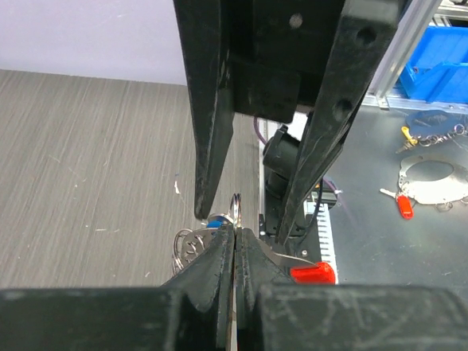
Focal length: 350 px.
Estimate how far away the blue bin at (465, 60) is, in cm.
83.1
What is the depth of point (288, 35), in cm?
15.7
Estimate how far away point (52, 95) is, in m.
0.731
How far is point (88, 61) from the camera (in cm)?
77.4
